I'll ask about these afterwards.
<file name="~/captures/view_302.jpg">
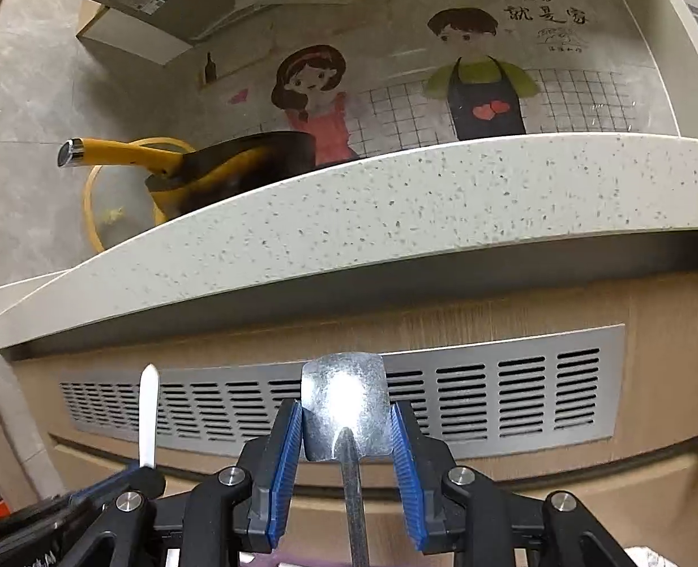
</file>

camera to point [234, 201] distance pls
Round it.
7 inches
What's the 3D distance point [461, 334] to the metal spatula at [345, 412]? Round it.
4 inches
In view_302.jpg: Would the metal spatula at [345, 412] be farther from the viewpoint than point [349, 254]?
No
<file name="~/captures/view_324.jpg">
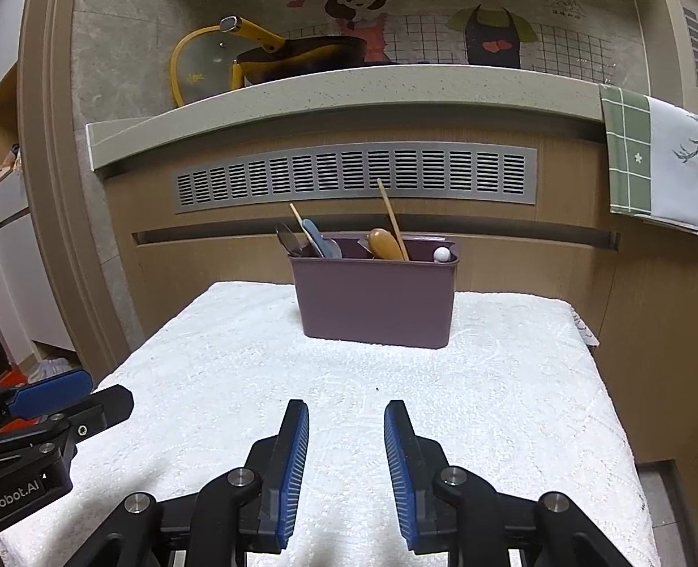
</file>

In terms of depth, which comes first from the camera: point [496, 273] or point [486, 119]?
Point [486, 119]
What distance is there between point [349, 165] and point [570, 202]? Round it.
13 inches
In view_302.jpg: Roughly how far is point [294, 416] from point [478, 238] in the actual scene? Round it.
5 inches
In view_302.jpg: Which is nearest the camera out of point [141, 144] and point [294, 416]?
Point [294, 416]
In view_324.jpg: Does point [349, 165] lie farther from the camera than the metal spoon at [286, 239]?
Yes
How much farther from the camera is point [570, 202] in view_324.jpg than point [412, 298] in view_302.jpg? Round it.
9 inches
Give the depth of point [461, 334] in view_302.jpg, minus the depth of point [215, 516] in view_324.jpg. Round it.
5 inches
